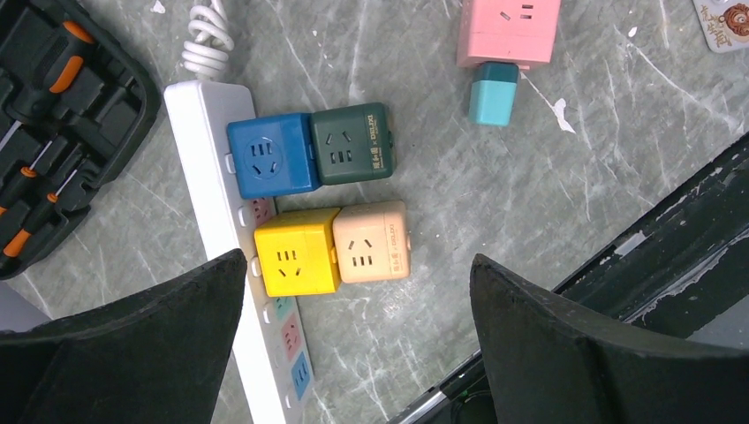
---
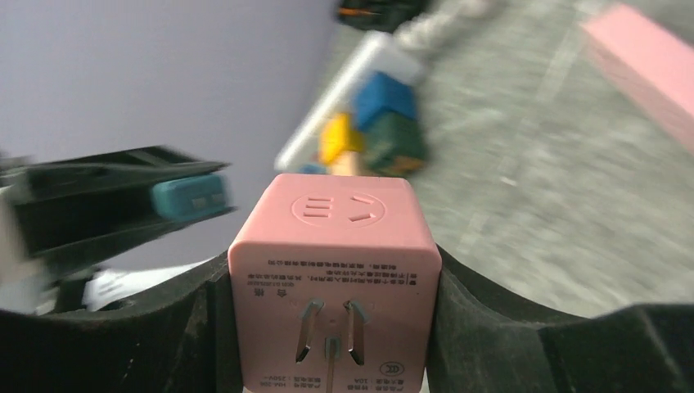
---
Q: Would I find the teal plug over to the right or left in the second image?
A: Left.
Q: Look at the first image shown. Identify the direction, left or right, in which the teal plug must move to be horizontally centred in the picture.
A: Left.
